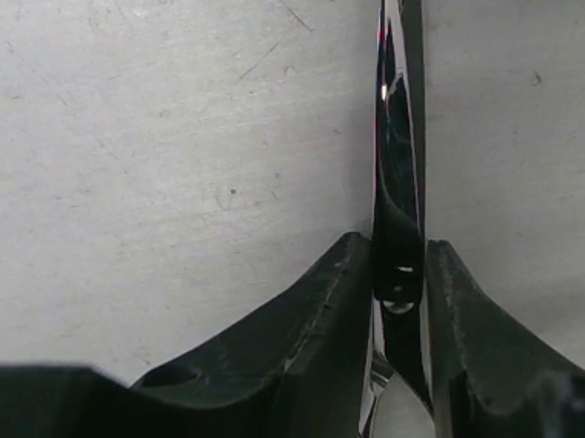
Operator: Compute the depth of the spot at 478,162 in camera coordinates.
Options: 14.2 centimeters | 9.1 centimeters | 5.9 centimeters
Robot: 14.2 centimeters
Operator: Please compute the straight-line distance between the spot at 114,94 and the spot at 251,79.
Options: 1.7 centimeters | 2.9 centimeters | 4.7 centimeters | 7.9 centimeters
Robot: 2.9 centimeters
Operator: At what distance from the camera does the spot at 251,79 appear?
Options: 14.1 centimeters | 7.5 centimeters | 26.7 centimeters
Robot: 14.1 centimeters
